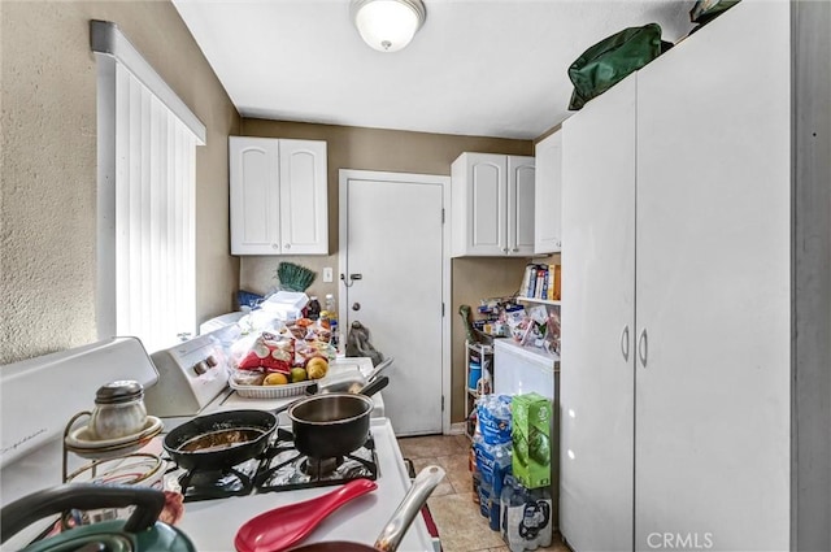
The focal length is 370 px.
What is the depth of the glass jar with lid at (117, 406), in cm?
57.2
